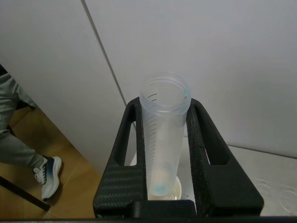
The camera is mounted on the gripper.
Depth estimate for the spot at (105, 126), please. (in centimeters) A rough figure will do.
It's roughly 66 centimeters from the lens.
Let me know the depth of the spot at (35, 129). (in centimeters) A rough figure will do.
The camera is 176 centimeters from the spot at (35, 129).
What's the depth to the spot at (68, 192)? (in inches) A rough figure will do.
Somewhere near 51 inches.
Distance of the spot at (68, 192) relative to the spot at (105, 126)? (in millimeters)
I'd say 879 millimeters.
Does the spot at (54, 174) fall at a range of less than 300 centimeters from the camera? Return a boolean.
True
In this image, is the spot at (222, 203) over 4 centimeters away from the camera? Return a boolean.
True
